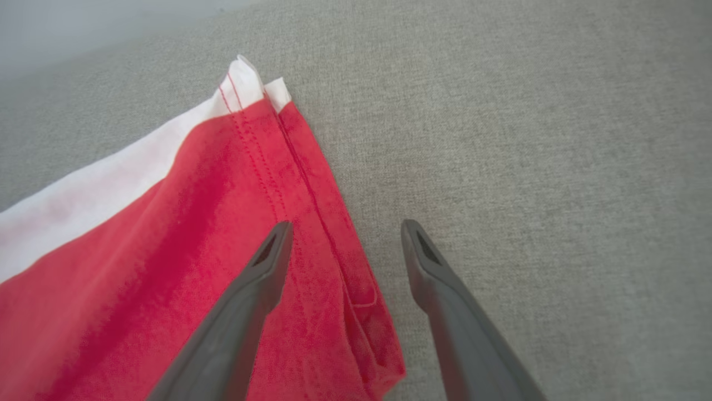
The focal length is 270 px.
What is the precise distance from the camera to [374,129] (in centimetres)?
13.1

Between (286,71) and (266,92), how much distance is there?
20mm

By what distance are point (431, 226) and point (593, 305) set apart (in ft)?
0.214

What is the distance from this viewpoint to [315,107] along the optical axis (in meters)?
0.142

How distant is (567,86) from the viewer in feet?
0.398

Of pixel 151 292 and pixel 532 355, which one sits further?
pixel 151 292

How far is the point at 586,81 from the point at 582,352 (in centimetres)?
11.7

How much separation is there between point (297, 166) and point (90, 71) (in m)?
0.210

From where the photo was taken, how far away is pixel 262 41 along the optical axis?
169 mm

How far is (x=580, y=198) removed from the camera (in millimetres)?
106

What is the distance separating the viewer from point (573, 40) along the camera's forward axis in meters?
0.129

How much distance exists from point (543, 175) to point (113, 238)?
0.662ft

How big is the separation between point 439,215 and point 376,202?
0.089 feet

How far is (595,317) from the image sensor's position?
96 millimetres

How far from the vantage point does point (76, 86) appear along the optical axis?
19.5cm

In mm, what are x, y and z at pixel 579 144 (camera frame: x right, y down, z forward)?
(94, -33, 112)

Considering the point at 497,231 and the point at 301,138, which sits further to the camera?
the point at 301,138

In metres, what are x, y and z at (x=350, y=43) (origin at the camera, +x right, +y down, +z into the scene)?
(-0.004, -0.102, 0.153)

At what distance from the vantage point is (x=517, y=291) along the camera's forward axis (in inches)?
4.01

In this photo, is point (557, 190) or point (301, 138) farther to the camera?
point (301, 138)

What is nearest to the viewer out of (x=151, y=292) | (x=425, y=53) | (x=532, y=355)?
(x=532, y=355)

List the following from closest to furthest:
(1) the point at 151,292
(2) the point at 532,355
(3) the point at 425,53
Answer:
(2) the point at 532,355 → (1) the point at 151,292 → (3) the point at 425,53

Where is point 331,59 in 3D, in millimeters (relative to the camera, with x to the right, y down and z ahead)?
(-15, -91, 151)
